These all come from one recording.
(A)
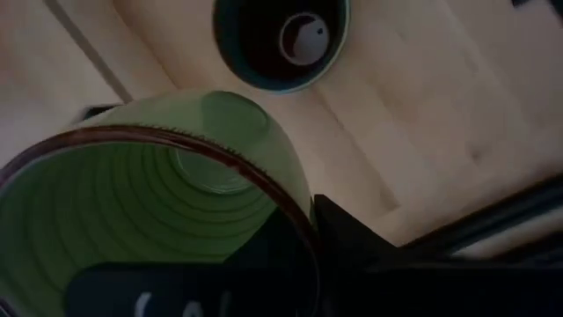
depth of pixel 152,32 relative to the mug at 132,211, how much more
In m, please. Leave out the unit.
0.208
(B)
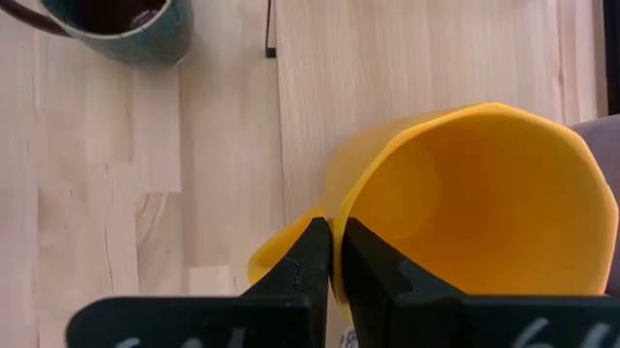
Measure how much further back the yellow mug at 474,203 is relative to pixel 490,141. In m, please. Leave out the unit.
0.025
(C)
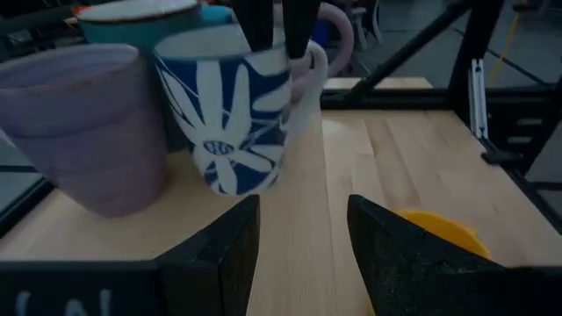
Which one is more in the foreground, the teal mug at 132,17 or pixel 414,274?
pixel 414,274
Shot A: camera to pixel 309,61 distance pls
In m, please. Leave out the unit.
0.290
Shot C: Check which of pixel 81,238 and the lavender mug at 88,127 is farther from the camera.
pixel 81,238
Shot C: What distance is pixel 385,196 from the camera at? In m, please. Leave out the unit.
0.415
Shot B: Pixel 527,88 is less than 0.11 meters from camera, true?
nope
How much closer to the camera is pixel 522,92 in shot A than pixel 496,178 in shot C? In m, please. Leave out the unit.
0.172
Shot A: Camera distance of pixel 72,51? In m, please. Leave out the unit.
0.200
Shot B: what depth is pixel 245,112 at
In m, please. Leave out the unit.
0.341
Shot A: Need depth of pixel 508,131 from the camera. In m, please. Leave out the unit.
0.273
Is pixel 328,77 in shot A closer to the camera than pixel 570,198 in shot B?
nope
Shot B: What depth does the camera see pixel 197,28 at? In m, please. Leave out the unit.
0.337
